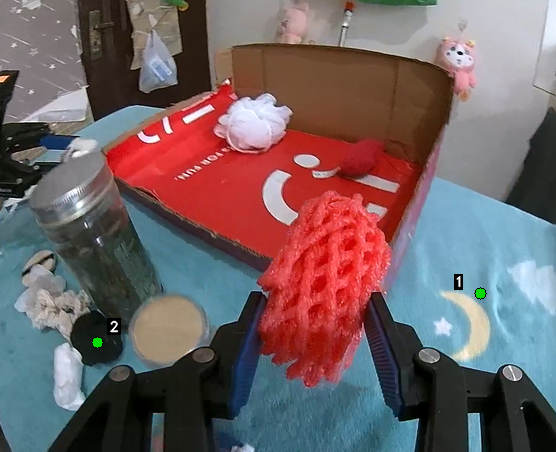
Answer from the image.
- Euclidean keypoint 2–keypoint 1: 303 millimeters
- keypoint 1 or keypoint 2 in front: Keypoint 2
